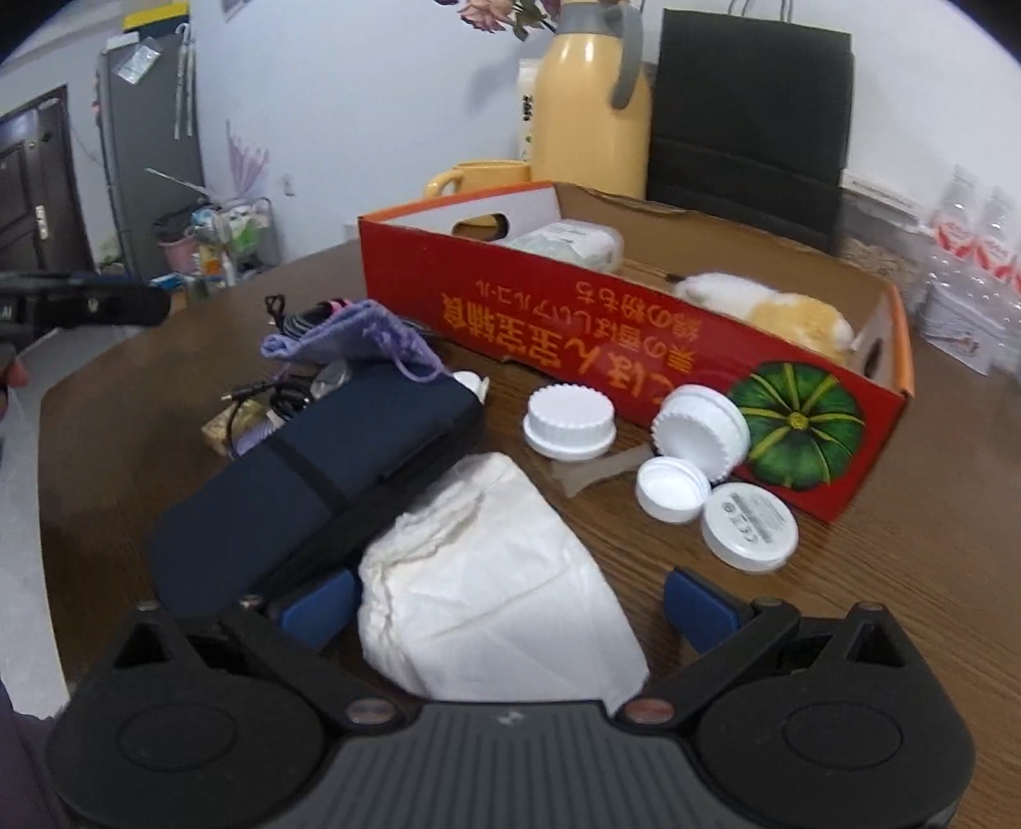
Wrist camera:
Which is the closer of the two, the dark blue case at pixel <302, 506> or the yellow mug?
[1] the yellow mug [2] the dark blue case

2

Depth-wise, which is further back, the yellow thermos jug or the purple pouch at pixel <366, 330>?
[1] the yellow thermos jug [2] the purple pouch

1

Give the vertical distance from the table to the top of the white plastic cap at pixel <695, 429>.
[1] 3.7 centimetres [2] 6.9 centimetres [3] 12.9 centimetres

1

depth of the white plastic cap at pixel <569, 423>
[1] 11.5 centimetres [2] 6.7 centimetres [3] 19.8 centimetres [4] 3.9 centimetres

3

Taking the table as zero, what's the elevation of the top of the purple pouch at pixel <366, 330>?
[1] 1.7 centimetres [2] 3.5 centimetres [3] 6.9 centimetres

3

